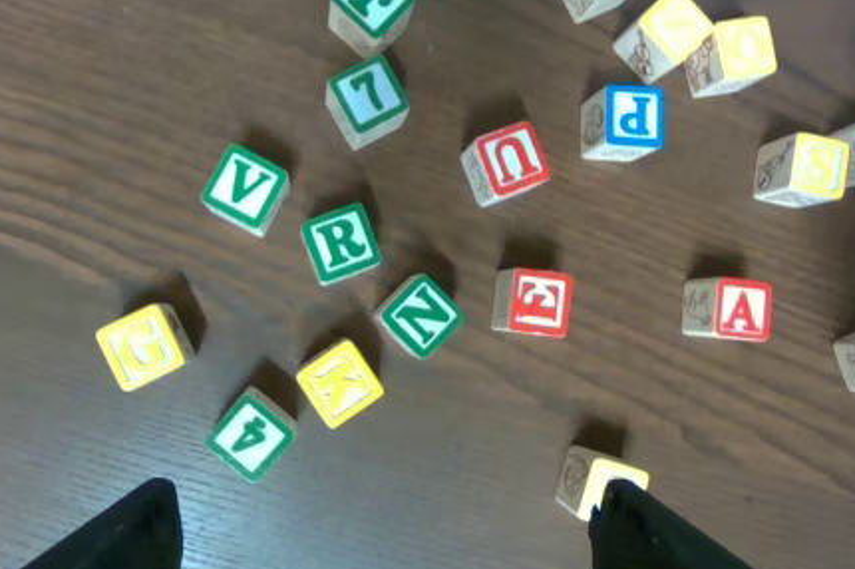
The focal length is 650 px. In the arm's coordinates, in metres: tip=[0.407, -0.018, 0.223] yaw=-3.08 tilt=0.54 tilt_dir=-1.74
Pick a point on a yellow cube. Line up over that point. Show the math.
Yellow cube: at (146, 345)
Going straight down, the gripper lands at: (319, 392)
Gap right in the image ≈ -0.077 m
Gap up in the image ≈ 0.020 m
Image right, in the arm's axes = (cos(yaw), sin(yaw)) = (cos(-3.08), sin(-3.08)) = (-0.998, -0.062)
Image up, in the arm's axes = (-sin(yaw), cos(yaw)) = (0.062, -0.998)
Move = gap right × image right + gap up × image up = -0.077 × (-0.998, -0.062) + 0.020 × (0.062, -0.998) = (0.078, -0.015) m
Goal = tip + move = (0.407, -0.018) + (0.078, -0.015) = (0.485, -0.033) m
Distance to move = √(0.078² + (-0.015)²) = 0.079 m
Lined up to begin with (within 0.02 m)? 0.079 ≥ 0.02, so no
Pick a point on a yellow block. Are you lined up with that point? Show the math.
Yellow block: at (677, 26)
Going straight down, the gripper lands at: (319, 392)
Gap right in the image ≈ 0.172 m
Gap up in the image ≈ 0.181 m
Image right, in the arm's axes = (cos(yaw), sin(yaw)) = (cos(-3.08), sin(-3.08)) = (-0.998, -0.062)
Image up, in the arm's axes = (-sin(yaw), cos(yaw)) = (0.062, -0.998)
Move = gap right × image right + gap up × image up = 0.172 × (-0.998, -0.062) + 0.181 × (0.062, -0.998) = (-0.160, -0.191) m
Goal = tip + move = (0.407, -0.018) + (-0.160, -0.191) = (0.247, -0.209) m
Distance to move = √((-0.160)² + (-0.191)²) = 0.249 m
Lined up (within 0.02 m)? 0.249 ≥ 0.02, so no
